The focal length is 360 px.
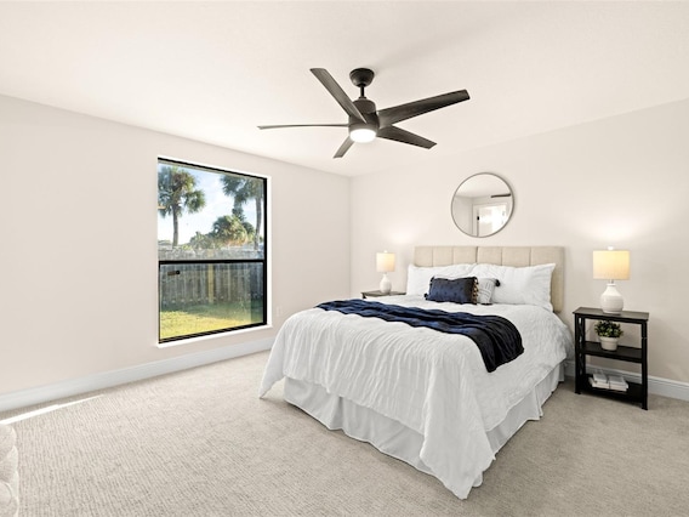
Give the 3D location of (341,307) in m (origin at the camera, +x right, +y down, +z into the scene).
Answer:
(-0.02, 0.44, 3.21)

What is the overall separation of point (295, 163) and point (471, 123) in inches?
99.6

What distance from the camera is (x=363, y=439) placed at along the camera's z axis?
2434mm

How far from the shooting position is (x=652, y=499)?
178cm

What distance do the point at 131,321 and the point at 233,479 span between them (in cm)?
237

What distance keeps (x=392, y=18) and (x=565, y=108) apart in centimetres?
208

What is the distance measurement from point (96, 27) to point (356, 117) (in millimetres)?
1589

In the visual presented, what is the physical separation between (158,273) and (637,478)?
4.31 metres

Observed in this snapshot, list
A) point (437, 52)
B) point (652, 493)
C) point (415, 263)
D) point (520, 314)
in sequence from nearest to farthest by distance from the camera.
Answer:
point (652, 493)
point (437, 52)
point (520, 314)
point (415, 263)

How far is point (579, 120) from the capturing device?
3.45 metres

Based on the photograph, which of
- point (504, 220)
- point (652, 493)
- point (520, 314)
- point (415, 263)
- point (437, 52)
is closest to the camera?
point (652, 493)

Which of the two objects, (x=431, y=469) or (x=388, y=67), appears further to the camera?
(x=388, y=67)

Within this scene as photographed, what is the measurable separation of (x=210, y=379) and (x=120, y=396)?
0.77m

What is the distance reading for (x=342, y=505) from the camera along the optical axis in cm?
183

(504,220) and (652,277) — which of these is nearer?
(652,277)

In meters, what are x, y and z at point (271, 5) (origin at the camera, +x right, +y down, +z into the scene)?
(-0.39, -1.35, 1.94)

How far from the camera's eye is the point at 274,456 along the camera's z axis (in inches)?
89.8

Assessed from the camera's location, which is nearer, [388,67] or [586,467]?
[586,467]

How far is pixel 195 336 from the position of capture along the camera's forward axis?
4.37 m

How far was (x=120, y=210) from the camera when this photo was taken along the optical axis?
368 centimetres

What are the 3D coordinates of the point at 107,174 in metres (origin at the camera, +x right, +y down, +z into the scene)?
(-2.29, -0.82, 3.59)

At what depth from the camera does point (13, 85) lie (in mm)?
2897

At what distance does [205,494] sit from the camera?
1.95m
